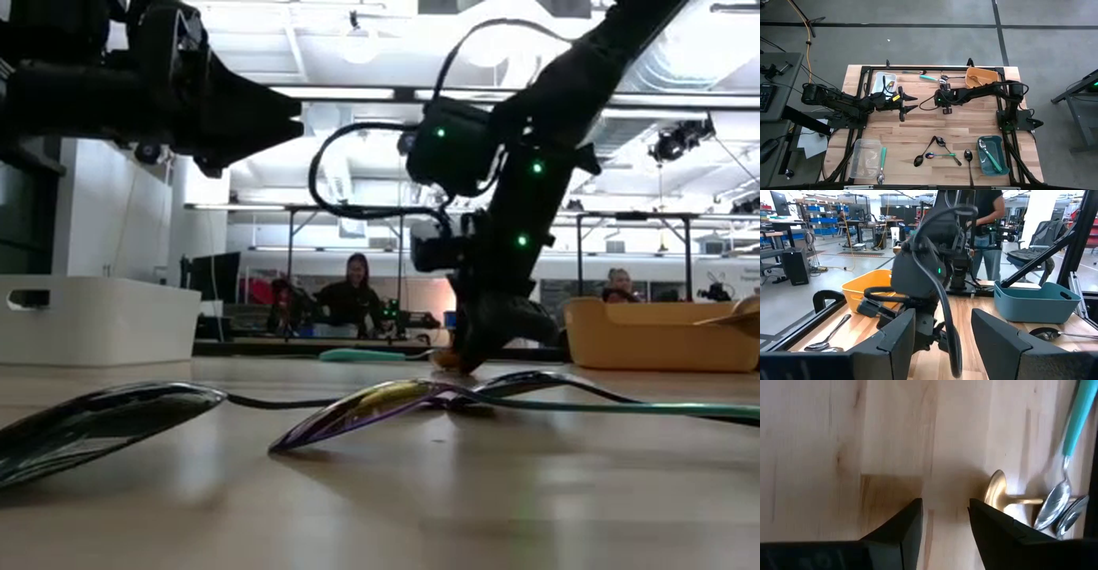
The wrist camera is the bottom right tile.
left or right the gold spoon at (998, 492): Right
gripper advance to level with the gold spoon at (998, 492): 1.8 cm
